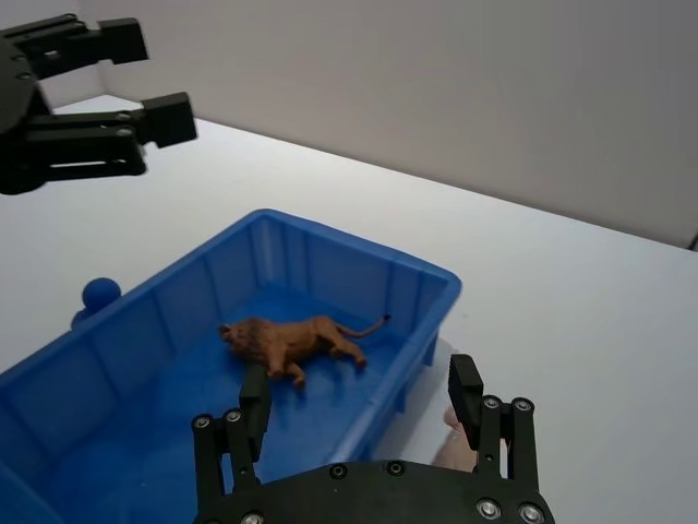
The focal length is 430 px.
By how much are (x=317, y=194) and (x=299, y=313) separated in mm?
207

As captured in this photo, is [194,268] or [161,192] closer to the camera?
[194,268]

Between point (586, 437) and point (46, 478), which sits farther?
point (586, 437)

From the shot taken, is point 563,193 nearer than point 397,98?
Yes

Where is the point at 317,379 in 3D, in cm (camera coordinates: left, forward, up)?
(2.1, 30.9, -8.4)

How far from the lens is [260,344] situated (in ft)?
0.974

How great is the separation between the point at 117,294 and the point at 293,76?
38.8 centimetres

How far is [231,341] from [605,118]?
1.362ft

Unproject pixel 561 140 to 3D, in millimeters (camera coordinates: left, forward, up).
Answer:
(-230, 459, 131)

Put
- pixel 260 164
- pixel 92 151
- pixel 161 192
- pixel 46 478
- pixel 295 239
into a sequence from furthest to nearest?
pixel 260 164, pixel 161 192, pixel 295 239, pixel 46 478, pixel 92 151

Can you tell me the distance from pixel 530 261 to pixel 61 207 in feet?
1.720

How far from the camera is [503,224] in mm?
475

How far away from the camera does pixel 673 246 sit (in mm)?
444

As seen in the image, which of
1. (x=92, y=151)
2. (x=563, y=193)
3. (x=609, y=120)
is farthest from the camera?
(x=563, y=193)

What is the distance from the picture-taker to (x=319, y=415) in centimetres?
28.8

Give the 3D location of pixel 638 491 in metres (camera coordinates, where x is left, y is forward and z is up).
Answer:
(-0.174, 0.254, -0.137)

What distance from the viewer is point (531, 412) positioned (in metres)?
0.146

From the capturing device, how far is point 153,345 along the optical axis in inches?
11.54

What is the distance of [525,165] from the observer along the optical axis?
493 millimetres

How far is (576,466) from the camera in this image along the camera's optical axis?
0.266 meters

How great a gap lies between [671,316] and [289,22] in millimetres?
528

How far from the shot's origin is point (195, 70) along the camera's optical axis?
26.06 inches

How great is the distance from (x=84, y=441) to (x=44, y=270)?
22.4 cm
